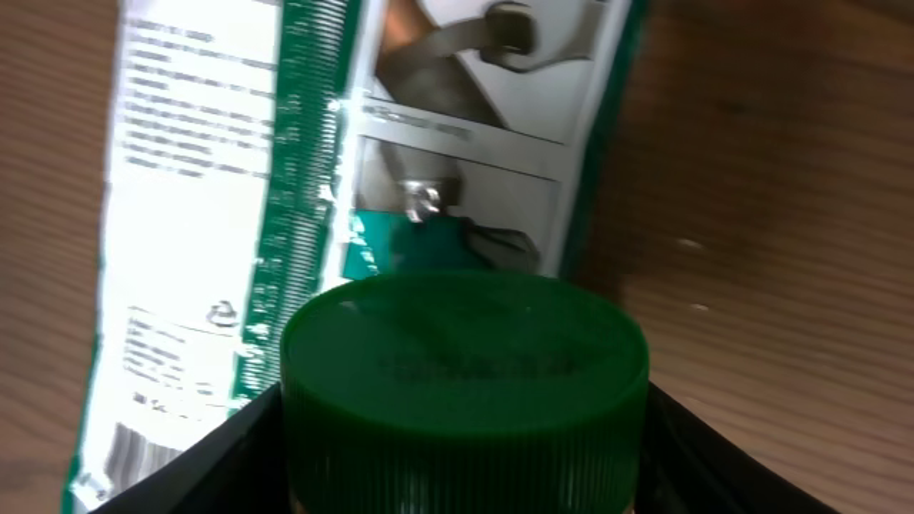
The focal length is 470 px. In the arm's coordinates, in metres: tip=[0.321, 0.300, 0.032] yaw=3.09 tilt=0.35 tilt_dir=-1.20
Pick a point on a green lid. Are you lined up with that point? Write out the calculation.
Green lid: at (464, 373)
Where the gripper would land: (474, 358)
Error right in the picture ≈ 0.005 m (measured in the arm's xy plane; from this camera angle, the point appears left of the landing spot)
Error up in the picture ≈ 0.018 m (measured in the arm's xy plane; from this camera angle, the point appears below the landing spot)
Picture right, in the arm's axes = (cos(yaw), sin(yaw)) = (cos(3.09), sin(3.09)) = (-0.999, 0.052)
Picture up, in the arm's axes = (-sin(yaw), cos(yaw)) = (-0.052, -0.999)
Move = error right * picture right + error up * picture up = 0.005 * (-0.999, 0.052) + 0.018 * (-0.052, -0.999) = (-0.006, -0.018) m
Goal = tip + move = (0.321, 0.300) + (-0.006, -0.018) = (0.315, 0.282) m
Distance to move = sqrt((-0.006)^2 + (-0.018)^2) = 0.019 m
Lined up (within 0.02 m)? 0.019 < 0.02, so yes
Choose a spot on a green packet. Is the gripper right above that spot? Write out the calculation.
Green packet: at (357, 140)
Where the gripper would land: (474, 358)
Error right in the picture ≈ -0.028 m
Error up in the picture ≈ 0.061 m
Picture right, in the arm's axes = (cos(yaw), sin(yaw)) = (cos(3.09), sin(3.09)) = (-0.999, 0.052)
Picture up, in the arm's axes = (-sin(yaw), cos(yaw)) = (-0.052, -0.999)
Move = error right * picture right + error up * picture up = -0.028 * (-0.999, 0.052) + 0.061 * (-0.052, -0.999) = (0.025, -0.062) m
Goal = tip + move = (0.321, 0.300) + (0.025, -0.062) = (0.346, 0.238) m
Distance to move = sqrt(0.025^2 + (-0.062)^2) = 0.067 m
Lined up (within 0.02 m)? 0.067 >= 0.02, so no
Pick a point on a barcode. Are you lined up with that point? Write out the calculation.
Barcode: at (137, 457)
Where the gripper would land: (474, 358)
Error right in the picture ≈ -0.102 m
Error up in the picture ≈ -0.033 m
Picture right, in the arm's axes = (cos(yaw), sin(yaw)) = (cos(3.09), sin(3.09)) = (-0.999, 0.052)
Picture up, in the arm's axes = (-sin(yaw), cos(yaw)) = (-0.052, -0.999)
Move = error right * picture right + error up * picture up = -0.102 * (-0.999, 0.052) + (-0.033) * (-0.052, -0.999) = (0.104, 0.028) m
Goal = tip + move = (0.321, 0.300) + (0.104, 0.028) = (0.425, 0.328) m
Distance to move = sqrt(0.104^2 + 0.028^2) = 0.108 m
Lined up (within 0.02 m)? 0.108 >= 0.02, so no
